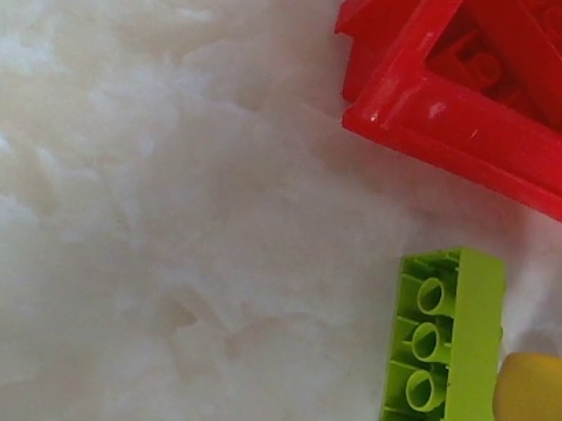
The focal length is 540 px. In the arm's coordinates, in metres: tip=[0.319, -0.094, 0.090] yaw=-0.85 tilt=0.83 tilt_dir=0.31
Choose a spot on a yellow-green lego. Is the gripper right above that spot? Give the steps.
Yellow-green lego: at (446, 355)
Spot straight below the gripper: (122, 361)
Offset right in the picture: about 0.100 m
Offset up in the picture: about 0.002 m
Picture right, in the arm's axes = (cos(yaw), sin(yaw)) = (cos(-0.85), sin(-0.85)) = (0.660, -0.751)
Picture up, in the arm's axes = (-sin(yaw), cos(yaw)) = (0.751, 0.660)
Move = offset right * picture right + offset up * picture up = 0.100 * (0.660, -0.751) + 0.002 * (0.751, 0.660) = (0.068, -0.074) m
New position = tip + move = (0.319, -0.094) + (0.068, -0.074) = (0.387, -0.168) m
Length of the move = sqrt(0.068^2 + (-0.074)^2) = 0.100 m
Lined up (within 0.02 m)? 0.100 >= 0.02, so no
